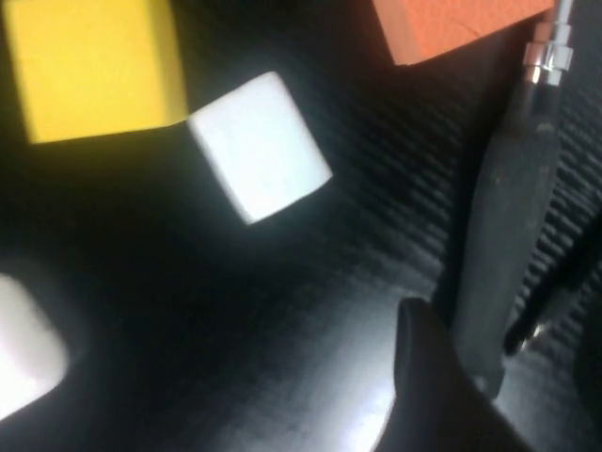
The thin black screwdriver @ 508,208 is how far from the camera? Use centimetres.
18.4
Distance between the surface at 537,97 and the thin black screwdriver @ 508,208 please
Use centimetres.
3.6
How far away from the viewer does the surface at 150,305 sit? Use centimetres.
19.4
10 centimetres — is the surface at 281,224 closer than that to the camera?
no
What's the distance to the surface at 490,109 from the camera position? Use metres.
0.188
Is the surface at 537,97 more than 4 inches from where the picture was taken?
yes
